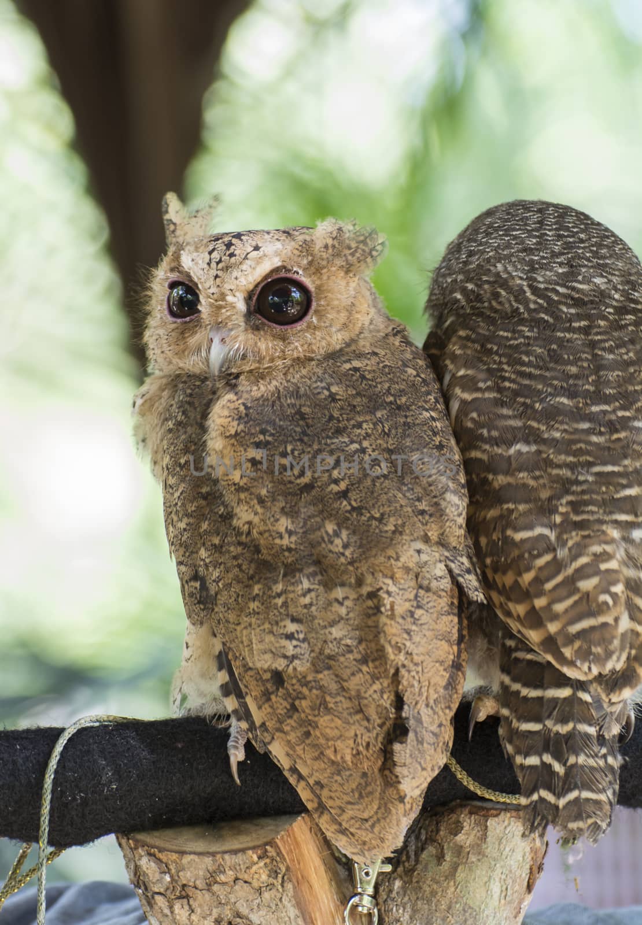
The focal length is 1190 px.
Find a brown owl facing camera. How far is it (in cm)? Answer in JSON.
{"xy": [311, 513], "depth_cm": 38.4}
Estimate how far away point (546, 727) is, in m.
0.391
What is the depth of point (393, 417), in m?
0.400
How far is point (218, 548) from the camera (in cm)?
39.3
